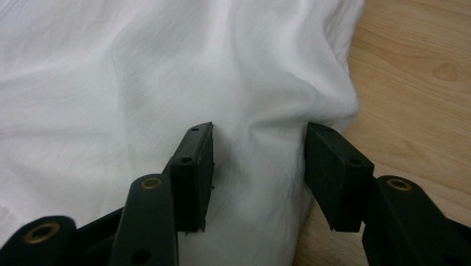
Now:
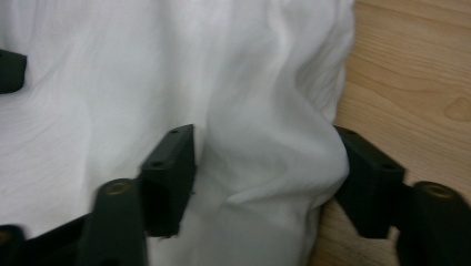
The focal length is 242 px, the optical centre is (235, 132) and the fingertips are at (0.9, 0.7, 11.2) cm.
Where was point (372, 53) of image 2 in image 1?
[374, 26]
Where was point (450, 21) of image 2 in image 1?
[440, 6]
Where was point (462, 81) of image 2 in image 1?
[449, 51]
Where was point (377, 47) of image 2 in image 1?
[378, 22]
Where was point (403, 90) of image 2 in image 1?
[399, 55]
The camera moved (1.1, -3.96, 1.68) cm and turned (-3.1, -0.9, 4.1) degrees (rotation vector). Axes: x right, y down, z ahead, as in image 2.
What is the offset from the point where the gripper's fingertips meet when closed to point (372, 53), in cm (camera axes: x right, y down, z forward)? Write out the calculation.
Same point in image 1: (374, 26)
Lens distortion: small
With the camera's turn undone = (374, 26) rotated by (3.1, 0.9, -4.1) degrees = (374, -1)
Shift in y = -1 - 53 = -54 px
Pixels from centre = -1 - 132 = -133 px
Depth = (focal length × move down - pixels from centre × move ahead) / shift = (242 × (-3.96) - (-133) × 1.68) / (-54) = (-958.32 - (-223.44)) / (-54) = -734.88 / (-54) = 13.6 cm
Right of the camera = (x - centre x) × depth / focal length = (372 - 235) × 13.6 / 242 = 7.7 cm
Down from the camera = (y - centre y) × depth / focal length = (53 - 132) × 13.6 / 242 = -4.4 cm
From the fingertips = (right, down, depth) - fingertips = (7.7, -4.4, 13.6) - (0.9, 0.7, 11.2) = (6.8, -5.1, 2.4) cm
Would closing now pinch that exact spot? no
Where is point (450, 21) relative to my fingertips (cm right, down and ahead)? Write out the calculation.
Same point in image 1: (440, 6)
Lens distortion: small
With the camera's turn undone = (440, 6) rotated by (3.1, 0.9, -4.1) degrees = (443, -28)
Shift in y = -28 - 21 = -49 px
Pixels from centre = -28 - 132 = -160 px
Depth = (focal length × move down - pixels from centre × move ahead) / shift = (242 × (-3.96) - (-160) × 1.68) / (-49) = (-958.32 - (-268.8)) / (-49) = -689.52 / (-49) = 14.1 cm
Right of the camera = (x - centre x) × depth / focal length = (450 - 235) × 14.1 / 242 = 12.5 cm
Down from the camera = (y - centre y) × depth / focal length = (21 - 132) × 14.1 / 242 = -6.5 cm
From the fingertips = (right, down, depth) - fingertips = (12.5, -6.5, 14.1) - (0.9, 0.7, 11.2) = (11.6, -7.2, 2.9) cm
Would closing now pinch that exact spot? no
